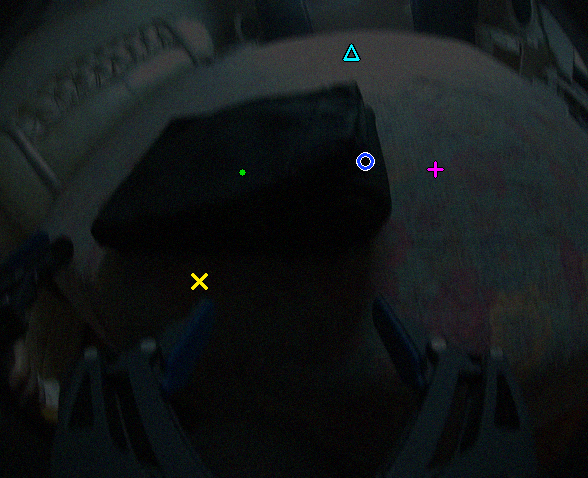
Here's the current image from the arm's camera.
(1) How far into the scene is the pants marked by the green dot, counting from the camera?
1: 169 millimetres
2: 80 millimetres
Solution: 1
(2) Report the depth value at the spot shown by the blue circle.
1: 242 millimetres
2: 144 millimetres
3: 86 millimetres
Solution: 2
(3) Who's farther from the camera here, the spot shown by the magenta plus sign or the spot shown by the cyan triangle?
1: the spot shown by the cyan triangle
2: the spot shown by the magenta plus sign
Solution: 1
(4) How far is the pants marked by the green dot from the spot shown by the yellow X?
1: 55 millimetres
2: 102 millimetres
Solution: 2
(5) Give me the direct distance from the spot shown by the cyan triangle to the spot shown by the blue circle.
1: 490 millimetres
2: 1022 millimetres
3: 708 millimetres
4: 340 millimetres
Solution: 3
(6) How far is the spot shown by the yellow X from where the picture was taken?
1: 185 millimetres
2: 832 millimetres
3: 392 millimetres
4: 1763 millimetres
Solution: 1
